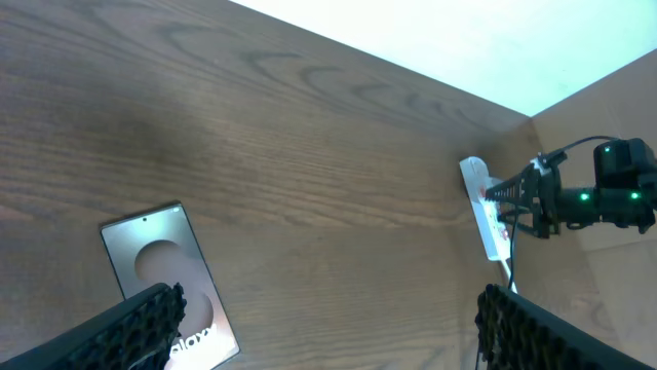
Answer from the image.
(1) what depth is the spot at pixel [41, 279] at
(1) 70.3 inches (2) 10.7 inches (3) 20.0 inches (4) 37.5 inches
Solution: (2) 10.7 inches
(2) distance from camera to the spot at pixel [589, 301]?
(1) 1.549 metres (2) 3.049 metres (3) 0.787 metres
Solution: (3) 0.787 metres
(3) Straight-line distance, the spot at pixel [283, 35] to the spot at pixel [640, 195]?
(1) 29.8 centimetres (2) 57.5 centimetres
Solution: (2) 57.5 centimetres
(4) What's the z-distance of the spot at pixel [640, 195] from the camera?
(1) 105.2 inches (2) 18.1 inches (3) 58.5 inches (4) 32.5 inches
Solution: (2) 18.1 inches
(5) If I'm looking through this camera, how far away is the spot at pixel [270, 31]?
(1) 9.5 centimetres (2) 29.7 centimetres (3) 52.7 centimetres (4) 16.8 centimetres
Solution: (3) 52.7 centimetres
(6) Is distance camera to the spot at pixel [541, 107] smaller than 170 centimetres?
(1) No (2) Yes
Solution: (2) Yes
